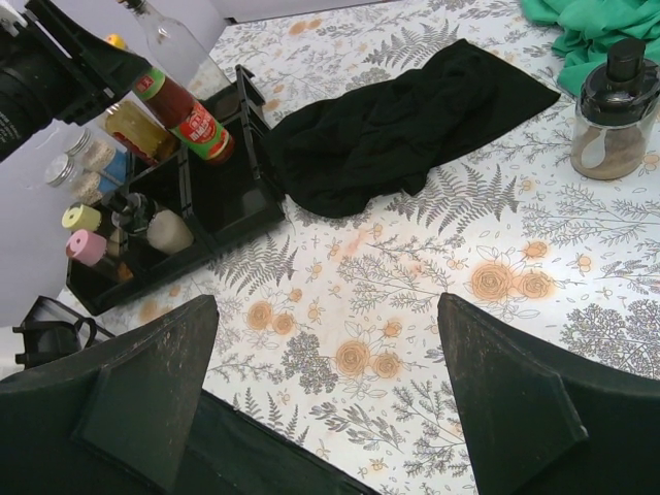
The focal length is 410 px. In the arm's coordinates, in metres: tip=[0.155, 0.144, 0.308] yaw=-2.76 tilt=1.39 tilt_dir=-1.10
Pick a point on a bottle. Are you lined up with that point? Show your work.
Bottle: pixel (617, 103)
Where the gripper would land if lowered vertically: (464, 408)
Error right in the image ≈ 0.176 m
Error up in the image ≈ 0.218 m
Image right, in the arm's axes = (cos(yaw), sin(yaw)) = (cos(-2.76), sin(-2.76)) = (-0.928, -0.372)
Image up, in the arm's axes = (-sin(yaw), cos(yaw)) = (0.372, -0.928)
Move = error right × image right + error up × image up = 0.176 × (-0.928, -0.372) + 0.218 × (0.372, -0.928) = (-0.082, -0.268) m
Target = tip + move = (0.155, 0.144) + (-0.082, -0.268) = (0.073, -0.124) m
Distance to move = √((-0.082)² + (-0.268)²) = 0.280 m
Lined up (within 0.02 m)? 0.280 ≥ 0.02, so no
